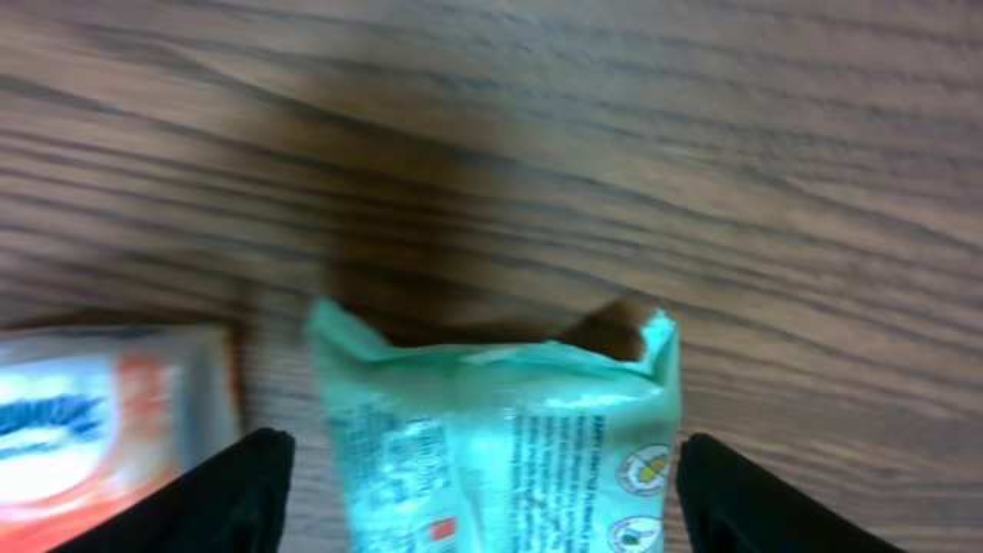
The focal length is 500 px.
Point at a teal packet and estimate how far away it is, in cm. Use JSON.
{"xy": [509, 446], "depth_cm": 10.0}
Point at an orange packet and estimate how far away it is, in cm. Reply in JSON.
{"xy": [94, 430], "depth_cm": 9.1}
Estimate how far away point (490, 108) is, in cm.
11.0
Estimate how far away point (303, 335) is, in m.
0.118
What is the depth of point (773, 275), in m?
0.125
